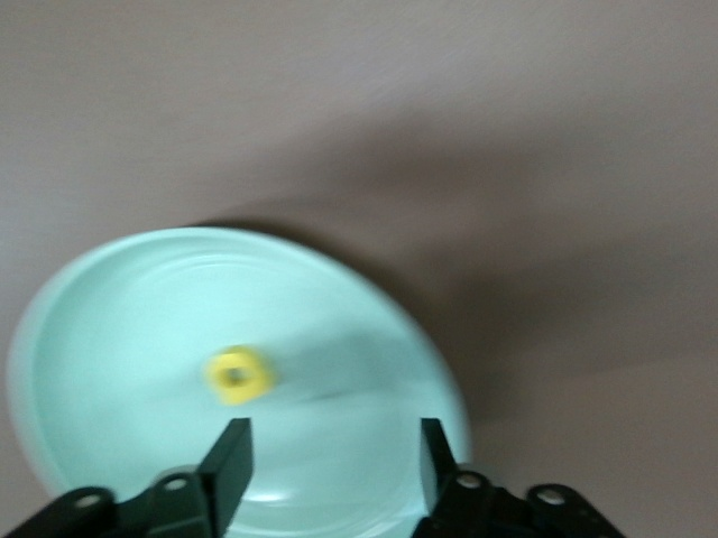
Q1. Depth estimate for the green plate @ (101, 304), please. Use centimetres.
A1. 18.9 cm

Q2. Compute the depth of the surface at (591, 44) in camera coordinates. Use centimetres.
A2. 14.7 cm

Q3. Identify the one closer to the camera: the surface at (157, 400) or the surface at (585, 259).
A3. the surface at (585, 259)

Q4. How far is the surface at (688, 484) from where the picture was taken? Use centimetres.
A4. 20.1 cm

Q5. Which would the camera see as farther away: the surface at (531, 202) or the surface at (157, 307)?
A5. the surface at (157, 307)

